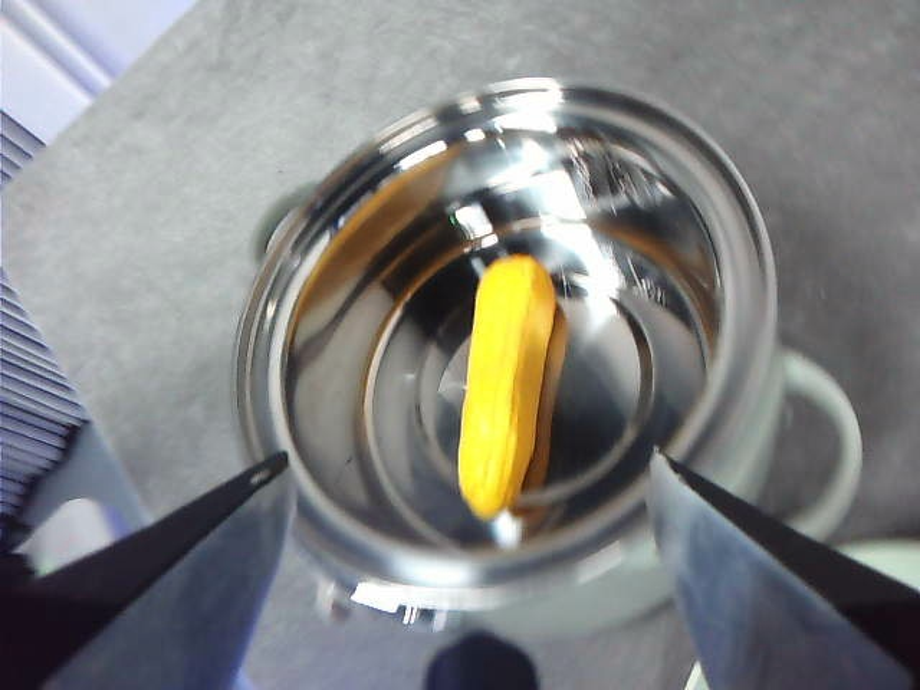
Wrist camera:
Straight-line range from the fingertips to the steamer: 18.5 cm.
